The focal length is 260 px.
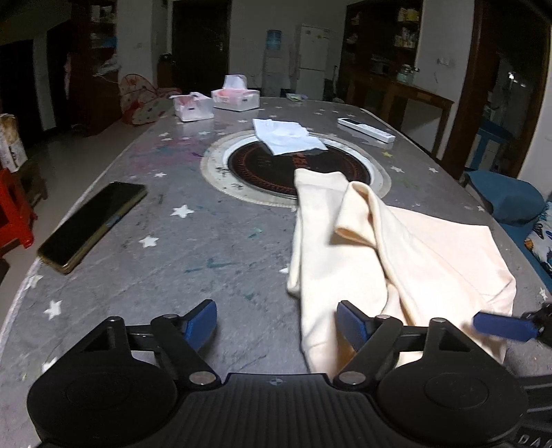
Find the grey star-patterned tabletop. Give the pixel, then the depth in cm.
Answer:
(193,248), 24.0 cm

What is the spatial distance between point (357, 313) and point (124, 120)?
3.942 meters

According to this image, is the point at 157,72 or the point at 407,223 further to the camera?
the point at 157,72

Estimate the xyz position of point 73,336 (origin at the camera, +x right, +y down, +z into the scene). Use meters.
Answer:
(-0.170, 0.079, 0.151)

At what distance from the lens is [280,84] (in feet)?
12.961

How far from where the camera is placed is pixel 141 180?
0.340 metres

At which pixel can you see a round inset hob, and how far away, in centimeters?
[276,172], 37.9 centimeters

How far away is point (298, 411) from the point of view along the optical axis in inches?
1.92

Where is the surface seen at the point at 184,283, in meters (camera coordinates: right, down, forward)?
(-0.080, 0.036, 0.208)

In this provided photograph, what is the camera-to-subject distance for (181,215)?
27.9 cm

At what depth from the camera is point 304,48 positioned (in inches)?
130.24

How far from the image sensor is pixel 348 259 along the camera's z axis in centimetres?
20.1

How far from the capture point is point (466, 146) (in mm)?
1869

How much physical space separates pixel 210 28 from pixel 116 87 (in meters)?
1.905

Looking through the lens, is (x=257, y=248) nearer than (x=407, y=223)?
Yes

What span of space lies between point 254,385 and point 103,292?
202 millimetres

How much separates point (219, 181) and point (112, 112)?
3.879m

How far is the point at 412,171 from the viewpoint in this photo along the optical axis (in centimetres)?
43.5

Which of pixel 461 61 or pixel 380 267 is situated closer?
pixel 380 267
